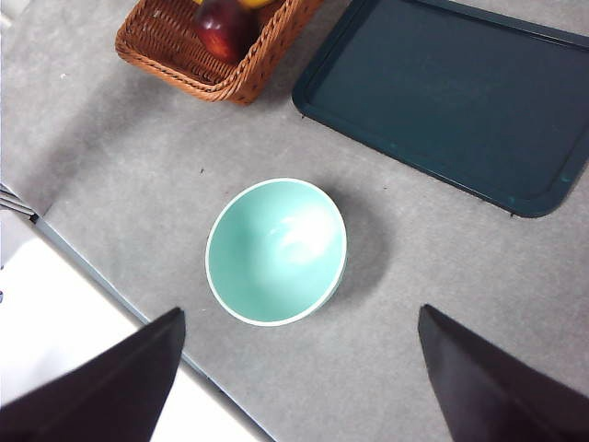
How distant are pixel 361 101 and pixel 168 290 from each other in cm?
26.4

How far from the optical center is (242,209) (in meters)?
0.36

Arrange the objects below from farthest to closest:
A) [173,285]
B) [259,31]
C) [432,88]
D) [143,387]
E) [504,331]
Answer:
1. [259,31]
2. [173,285]
3. [432,88]
4. [504,331]
5. [143,387]

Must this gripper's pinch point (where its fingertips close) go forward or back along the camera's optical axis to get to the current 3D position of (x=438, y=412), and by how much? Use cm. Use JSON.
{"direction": "forward", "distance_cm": 18.1}

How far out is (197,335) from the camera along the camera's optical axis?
385 mm

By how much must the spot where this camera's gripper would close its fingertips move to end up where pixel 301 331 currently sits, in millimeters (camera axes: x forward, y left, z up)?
(233, 1, -66)

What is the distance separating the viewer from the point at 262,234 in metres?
0.39

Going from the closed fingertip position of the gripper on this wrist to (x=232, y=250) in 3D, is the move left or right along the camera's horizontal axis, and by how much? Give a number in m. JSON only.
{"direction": "left", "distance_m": 0.063}

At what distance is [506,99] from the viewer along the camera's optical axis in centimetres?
35.8

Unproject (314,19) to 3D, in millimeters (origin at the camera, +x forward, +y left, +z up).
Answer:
(459, -14, 220)

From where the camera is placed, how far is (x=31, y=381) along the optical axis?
0.43 m

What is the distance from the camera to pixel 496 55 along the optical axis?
1.225ft

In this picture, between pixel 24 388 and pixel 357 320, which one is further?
pixel 24 388

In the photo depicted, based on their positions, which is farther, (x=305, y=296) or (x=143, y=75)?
(x=143, y=75)

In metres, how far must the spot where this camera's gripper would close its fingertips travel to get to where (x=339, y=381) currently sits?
0.23

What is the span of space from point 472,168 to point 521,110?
0.06 m

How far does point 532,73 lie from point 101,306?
18.30 inches

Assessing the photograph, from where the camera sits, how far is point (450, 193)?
351 mm

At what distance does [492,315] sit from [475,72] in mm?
214

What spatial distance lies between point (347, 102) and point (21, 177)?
426 millimetres

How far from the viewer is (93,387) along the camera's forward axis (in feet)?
0.26

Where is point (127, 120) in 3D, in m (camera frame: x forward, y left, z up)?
(0.504, 0.211, 0.120)

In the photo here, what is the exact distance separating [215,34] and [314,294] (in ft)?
0.91

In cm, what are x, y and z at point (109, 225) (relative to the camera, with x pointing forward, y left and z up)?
(46.1, 21.3, -0.6)

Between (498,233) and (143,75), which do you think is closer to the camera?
(498,233)

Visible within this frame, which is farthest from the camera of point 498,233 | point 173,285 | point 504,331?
point 173,285

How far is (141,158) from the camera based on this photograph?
1.564 feet
